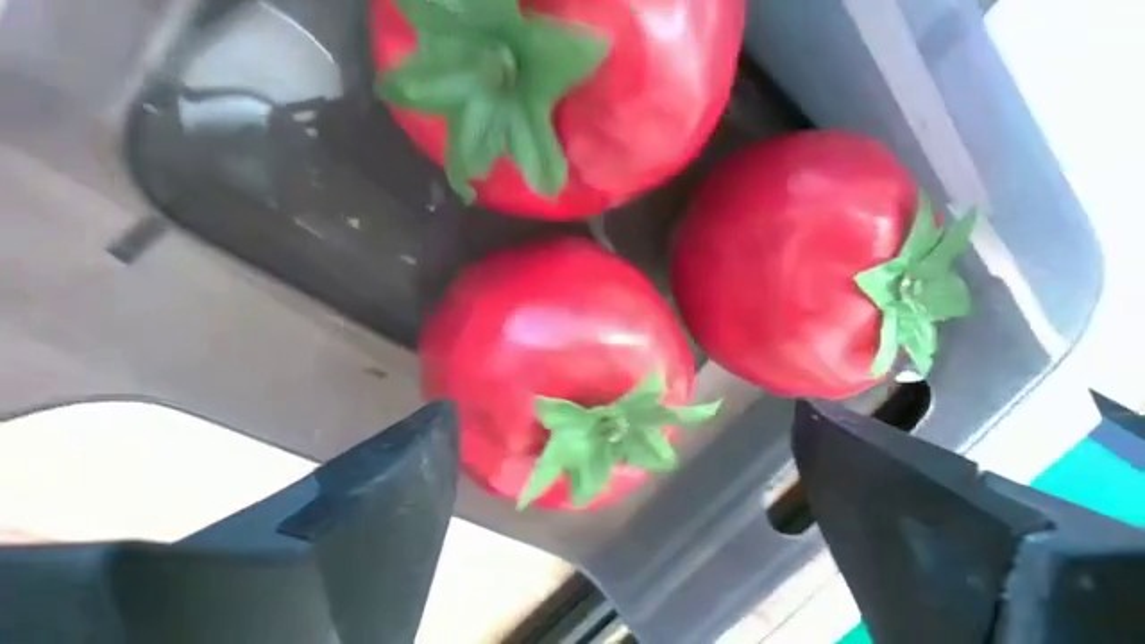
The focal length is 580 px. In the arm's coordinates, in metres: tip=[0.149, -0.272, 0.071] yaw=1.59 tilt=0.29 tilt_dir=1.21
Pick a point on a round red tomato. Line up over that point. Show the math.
Round red tomato: at (555, 351)
Spot straight below the gripper: (597, 353)
Offset right in the image: about -0.010 m
Offset up in the image: about 0.001 m
Image right, in the arm's axes = (cos(yaw), sin(yaw)) = (cos(1.59), sin(1.59)) = (-0.019, 1.000)
Image up, in the arm's axes = (-sin(yaw), cos(yaw)) = (-1.000, -0.019)
Move = offset right * image right + offset up * image up = -0.010 * (-0.019, 1.000) + 0.001 * (-1.000, -0.019) = (-0.001, -0.010) m
Goal = tip + move = (0.149, -0.272) + (-0.001, -0.010) = (0.148, -0.282) m
Distance to move = sqrt((-0.001)^2 + (-0.010)^2) = 0.010 m
Lined up before moving (within 0.02 m)? 0.010 < 0.02, so yes
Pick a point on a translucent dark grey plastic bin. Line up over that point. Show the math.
Translucent dark grey plastic bin: at (240, 238)
Spot straight below the gripper: (597, 353)
Offset right in the image: about -0.083 m
Offset up in the image: about 0.018 m
Image right, in the arm's axes = (cos(yaw), sin(yaw)) = (cos(1.59), sin(1.59)) = (-0.019, 1.000)
Image up, in the arm's axes = (-sin(yaw), cos(yaw)) = (-1.000, -0.019)
Move = offset right * image right + offset up * image up = -0.083 * (-0.019, 1.000) + 0.018 * (-1.000, -0.019) = (-0.016, -0.083) m
Goal = tip + move = (0.149, -0.272) + (-0.016, -0.083) = (0.133, -0.355) m
Distance to move = sqrt((-0.016)^2 + (-0.083)^2) = 0.085 m
Lined up before moving (within 0.02 m)? 0.085 >= 0.02, so no
